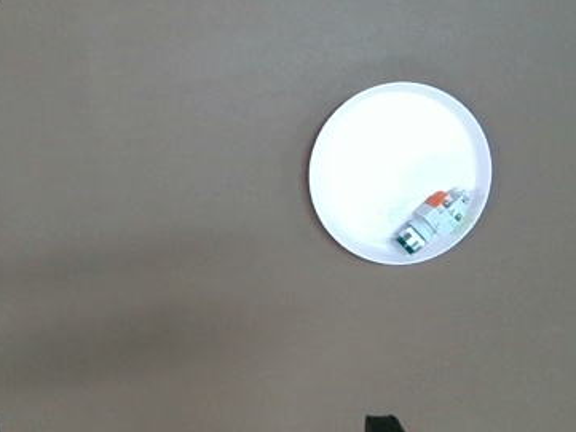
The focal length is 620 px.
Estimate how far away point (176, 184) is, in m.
0.641
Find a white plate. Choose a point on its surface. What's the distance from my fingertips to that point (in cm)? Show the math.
Where the fingertips would meet: pixel (183, 429), depth ≈ 16.4 cm
White plate: pixel (380, 163), depth ≈ 63.2 cm
Forward = object depth − fingertip depth = 63.2 − 16.4 = 46.8 cm
Right of the fingertips ≈ 17.1 cm
Down from the fingertips ≈ -10.2 cm
Total distance = √(forward² + right² + down²) = √(46.8² + 17.1² + (-10.2)²) = 50.9 cm
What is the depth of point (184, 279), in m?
0.654
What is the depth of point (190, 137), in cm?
63.6
